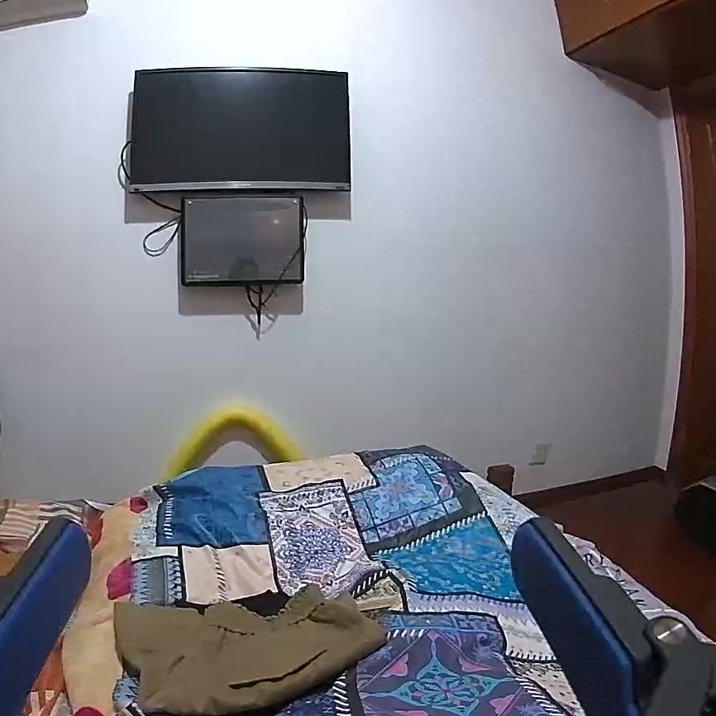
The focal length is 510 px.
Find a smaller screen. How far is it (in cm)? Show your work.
Pixel: (243, 241)
Edges: (181, 240), (302, 240)
Apparent span = 302 - 181 = 121 px
Real span ~ 39.1 cm
Depth = focal length * real span / apparent span = 510 * 39.1 / 121 = 164.8 cm
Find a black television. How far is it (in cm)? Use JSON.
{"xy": [239, 129], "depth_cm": 153.0}
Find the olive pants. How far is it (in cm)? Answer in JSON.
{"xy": [245, 648], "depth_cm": 55.4}
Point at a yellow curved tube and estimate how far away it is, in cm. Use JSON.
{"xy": [235, 429], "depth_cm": 174.6}
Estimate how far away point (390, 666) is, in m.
0.485
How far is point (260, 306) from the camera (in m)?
1.709
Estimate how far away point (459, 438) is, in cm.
194.5
